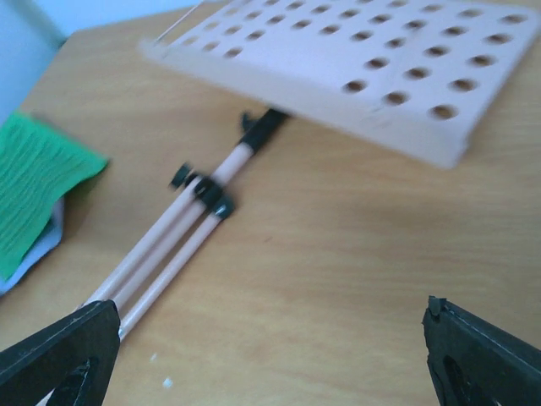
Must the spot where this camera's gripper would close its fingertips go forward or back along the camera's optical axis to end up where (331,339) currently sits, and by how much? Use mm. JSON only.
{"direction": "forward", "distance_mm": 179}

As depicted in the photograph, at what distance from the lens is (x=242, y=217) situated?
36.1 centimetres

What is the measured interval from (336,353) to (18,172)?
58.0cm

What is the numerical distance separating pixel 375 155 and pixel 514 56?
156 mm

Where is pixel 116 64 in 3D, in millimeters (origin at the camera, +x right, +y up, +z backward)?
(-286, 255, -620)

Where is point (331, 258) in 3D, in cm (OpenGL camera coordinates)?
(5.9, -5.3, -30.7)

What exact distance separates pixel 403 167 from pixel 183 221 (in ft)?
0.755

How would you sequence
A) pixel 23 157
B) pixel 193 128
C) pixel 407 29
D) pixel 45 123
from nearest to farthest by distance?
pixel 407 29 < pixel 193 128 < pixel 23 157 < pixel 45 123

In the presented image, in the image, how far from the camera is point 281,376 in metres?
0.273

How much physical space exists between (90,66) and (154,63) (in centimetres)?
17.6

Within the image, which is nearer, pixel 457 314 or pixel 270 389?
pixel 457 314

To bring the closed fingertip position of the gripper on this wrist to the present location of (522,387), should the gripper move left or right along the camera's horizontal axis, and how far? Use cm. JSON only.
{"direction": "right", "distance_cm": 4.5}

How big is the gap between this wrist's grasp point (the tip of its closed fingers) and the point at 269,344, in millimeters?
213

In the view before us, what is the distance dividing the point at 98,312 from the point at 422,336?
246mm

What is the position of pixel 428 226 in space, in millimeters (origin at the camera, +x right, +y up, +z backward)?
(141, -23, -291)

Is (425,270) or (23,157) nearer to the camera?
(425,270)

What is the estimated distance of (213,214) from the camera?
0.352 m

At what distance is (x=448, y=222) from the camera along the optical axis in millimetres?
287

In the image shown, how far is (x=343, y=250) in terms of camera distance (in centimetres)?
30.6

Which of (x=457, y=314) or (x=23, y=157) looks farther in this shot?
(x=23, y=157)

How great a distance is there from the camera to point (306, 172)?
0.361m

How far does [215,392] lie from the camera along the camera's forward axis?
0.932 ft

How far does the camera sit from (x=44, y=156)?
54.6cm

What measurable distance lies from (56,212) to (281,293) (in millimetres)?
328

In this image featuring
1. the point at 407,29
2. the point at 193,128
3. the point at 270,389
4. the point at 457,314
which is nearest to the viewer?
the point at 457,314

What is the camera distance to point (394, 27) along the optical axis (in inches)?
14.92

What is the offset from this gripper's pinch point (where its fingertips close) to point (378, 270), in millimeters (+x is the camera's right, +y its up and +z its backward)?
(95, -27, -192)
